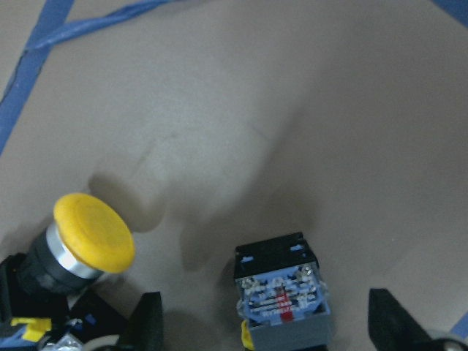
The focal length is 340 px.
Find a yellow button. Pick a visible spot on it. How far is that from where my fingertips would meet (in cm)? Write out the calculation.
Where the fingertips would meet: pixel (262, 298), depth ≈ 16.0 cm
Yellow button: pixel (95, 233), depth ≈ 13.0 cm
Ahead = object depth - fingertip depth = 13.0 - 16.0 = -3.0 cm
Right of the fingertips ≈ -6.6 cm
Down from the fingertips ≈ -3.6 cm
Straight-line distance = sqrt(ahead^2 + right^2 + down^2) = sqrt((-3.0)^2 + (-6.6)^2 + (-3.6)^2) = 8.1 cm
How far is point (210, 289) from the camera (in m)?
0.169
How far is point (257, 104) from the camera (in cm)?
14.6
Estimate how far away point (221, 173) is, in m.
0.154
